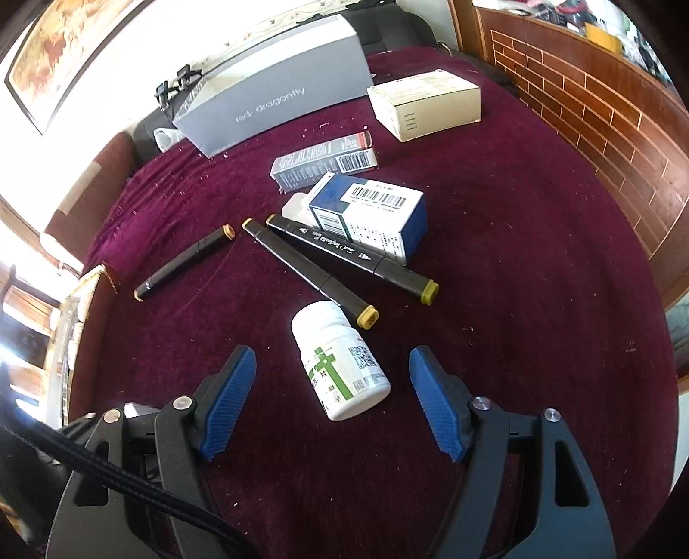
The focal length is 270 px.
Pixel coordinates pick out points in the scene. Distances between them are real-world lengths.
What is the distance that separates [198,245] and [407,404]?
0.23 metres

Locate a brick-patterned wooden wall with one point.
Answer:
(603, 129)

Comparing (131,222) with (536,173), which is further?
(131,222)

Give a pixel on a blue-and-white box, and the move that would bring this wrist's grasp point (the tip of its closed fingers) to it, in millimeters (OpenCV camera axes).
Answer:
(370, 215), offset (21, -75, 17)

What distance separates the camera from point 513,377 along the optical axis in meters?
0.11

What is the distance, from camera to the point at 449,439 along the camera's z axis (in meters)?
0.07

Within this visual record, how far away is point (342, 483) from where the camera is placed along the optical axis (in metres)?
0.11

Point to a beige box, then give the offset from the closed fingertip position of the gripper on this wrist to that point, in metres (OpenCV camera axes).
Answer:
[426,105], offset (0.087, -0.199, 0.063)

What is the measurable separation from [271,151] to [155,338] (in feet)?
0.84

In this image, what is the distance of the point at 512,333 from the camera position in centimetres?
11.8

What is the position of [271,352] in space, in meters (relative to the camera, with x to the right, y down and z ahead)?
(-0.039, 0.045, 0.166)

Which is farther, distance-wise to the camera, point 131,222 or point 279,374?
point 131,222

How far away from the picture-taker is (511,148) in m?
0.18

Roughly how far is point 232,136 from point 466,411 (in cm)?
42.3

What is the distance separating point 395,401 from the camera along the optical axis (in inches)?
4.95

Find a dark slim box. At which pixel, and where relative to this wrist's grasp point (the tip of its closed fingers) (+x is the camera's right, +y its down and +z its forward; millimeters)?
(323, 166), offset (-8, -138, 85)

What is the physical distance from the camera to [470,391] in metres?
0.11

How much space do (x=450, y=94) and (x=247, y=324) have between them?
0.27m

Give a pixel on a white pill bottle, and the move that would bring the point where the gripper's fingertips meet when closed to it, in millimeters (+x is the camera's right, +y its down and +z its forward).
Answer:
[340, 366], offset (3, 0, -15)

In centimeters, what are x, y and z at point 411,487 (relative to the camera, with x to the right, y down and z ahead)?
(4.0, 10.2, 9.9)

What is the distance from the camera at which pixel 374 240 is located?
0.16 metres
